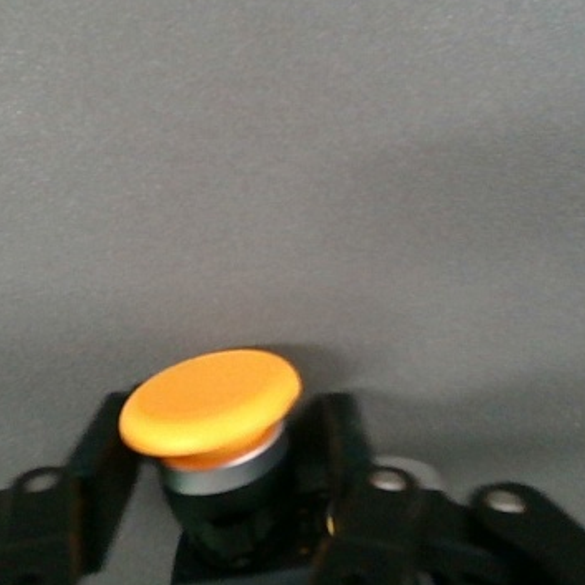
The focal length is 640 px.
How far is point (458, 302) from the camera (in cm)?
15.6
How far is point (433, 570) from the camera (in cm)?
10.4
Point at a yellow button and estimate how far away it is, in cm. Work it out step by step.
Location: (212, 406)
Edge pixels: (133, 447), (292, 368)
Apparent span = sqrt((292 - 133)^2 + (447 - 368)^2) = 178 px
Actual span: about 3.8 cm
Distance = focal length * actual span / apparent span = 640 * 3.8 / 178 = 13.7 cm
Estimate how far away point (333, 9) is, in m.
0.15
